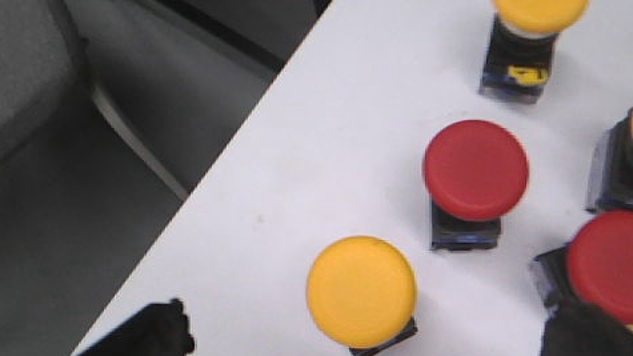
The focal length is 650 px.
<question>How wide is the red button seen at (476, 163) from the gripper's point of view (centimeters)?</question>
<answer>3.7 centimeters</answer>
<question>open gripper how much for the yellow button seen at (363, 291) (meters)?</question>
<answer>0.037 meters</answer>
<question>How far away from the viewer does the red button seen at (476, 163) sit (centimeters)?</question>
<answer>23.5 centimeters</answer>
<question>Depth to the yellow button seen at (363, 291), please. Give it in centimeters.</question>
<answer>22.4 centimeters</answer>
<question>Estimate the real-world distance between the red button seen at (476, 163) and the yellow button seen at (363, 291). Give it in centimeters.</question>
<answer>6.1 centimeters</answer>
